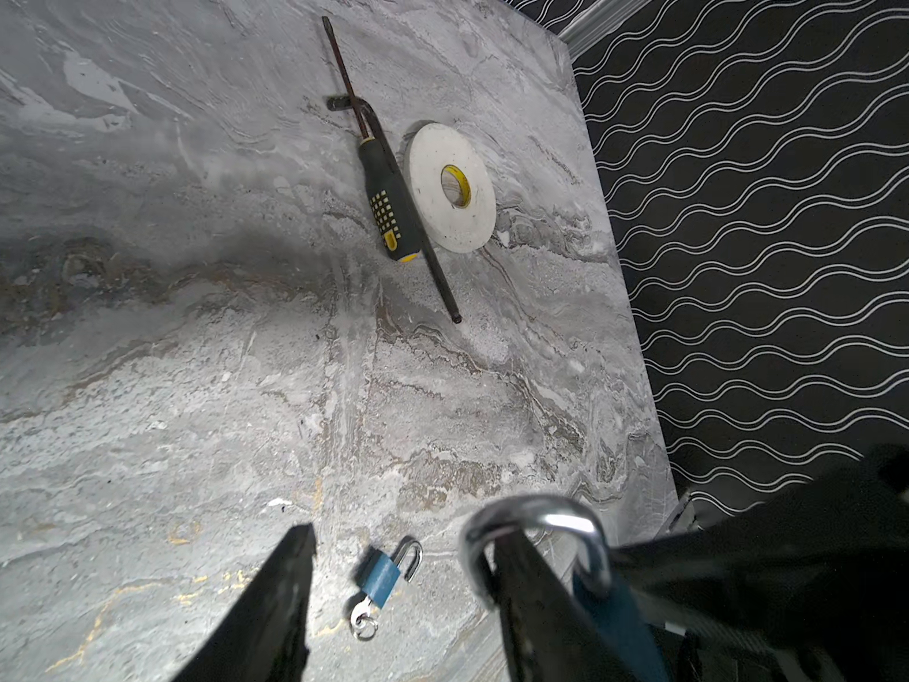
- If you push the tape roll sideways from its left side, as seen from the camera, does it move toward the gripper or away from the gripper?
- Away from the gripper.
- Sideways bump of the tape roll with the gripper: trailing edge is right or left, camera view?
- Left.
